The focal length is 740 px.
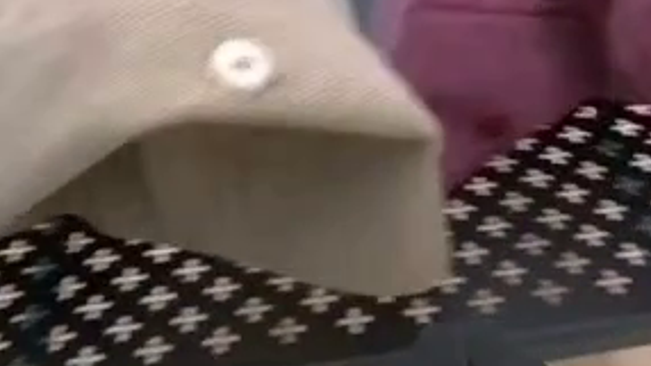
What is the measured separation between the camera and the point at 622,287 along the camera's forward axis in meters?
0.177

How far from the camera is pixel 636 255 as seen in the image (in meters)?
0.184

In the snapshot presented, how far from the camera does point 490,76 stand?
167 millimetres

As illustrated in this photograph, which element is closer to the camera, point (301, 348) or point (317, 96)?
point (317, 96)

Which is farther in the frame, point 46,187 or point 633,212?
point 633,212

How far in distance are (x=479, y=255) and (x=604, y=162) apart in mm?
52

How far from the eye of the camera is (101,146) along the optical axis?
10.8cm

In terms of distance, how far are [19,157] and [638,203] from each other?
0.156 metres

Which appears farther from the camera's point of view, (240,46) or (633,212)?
(633,212)

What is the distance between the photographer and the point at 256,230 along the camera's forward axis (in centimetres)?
16.0

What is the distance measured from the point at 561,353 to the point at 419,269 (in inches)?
1.96

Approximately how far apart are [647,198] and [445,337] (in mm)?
126

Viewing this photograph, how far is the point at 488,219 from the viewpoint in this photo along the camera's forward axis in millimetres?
199

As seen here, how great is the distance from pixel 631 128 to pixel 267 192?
5.08 inches

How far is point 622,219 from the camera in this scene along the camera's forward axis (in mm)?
193

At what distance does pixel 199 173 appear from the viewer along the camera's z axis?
0.507 ft

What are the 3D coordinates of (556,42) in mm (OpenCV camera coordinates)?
(54, -33, 171)

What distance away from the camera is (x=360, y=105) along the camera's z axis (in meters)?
0.119

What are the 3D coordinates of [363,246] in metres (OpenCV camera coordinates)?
(0.008, 0.013, 0.149)

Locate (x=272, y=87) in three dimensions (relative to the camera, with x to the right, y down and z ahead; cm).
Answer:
(-0.8, -1.4, 11.1)

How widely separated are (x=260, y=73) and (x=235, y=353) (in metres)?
0.087
